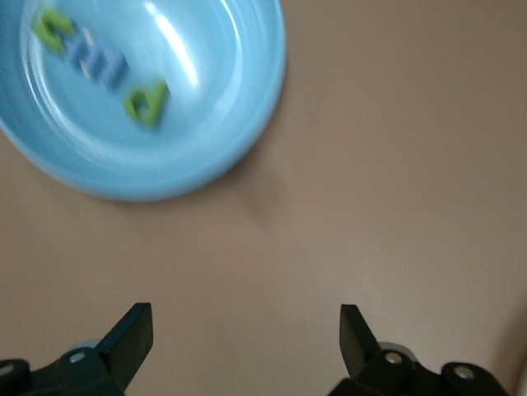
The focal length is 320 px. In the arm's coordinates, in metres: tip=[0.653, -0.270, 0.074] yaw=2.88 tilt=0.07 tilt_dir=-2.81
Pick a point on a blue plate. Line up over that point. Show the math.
Blue plate: at (216, 51)
Where the gripper would land: (247, 278)
Gap right in the picture ≈ -0.018 m
Gap up in the picture ≈ 0.166 m
Picture right, in the arm's axes = (cos(yaw), sin(yaw)) = (cos(2.88), sin(2.88)) = (-0.966, 0.259)
Picture up, in the arm's axes = (-sin(yaw), cos(yaw)) = (-0.259, -0.966)
Move = gap right × picture right + gap up × picture up = -0.018 × (-0.966, 0.259) + 0.166 × (-0.259, -0.966) = (-0.026, -0.165) m
Goal = tip + move = (0.653, -0.270) + (-0.026, -0.165) = (0.627, -0.435) m
Length of the move = √((-0.026)² + (-0.165)²) = 0.167 m
Lined up before moving (within 0.02 m)? 0.167 ≥ 0.02, so no
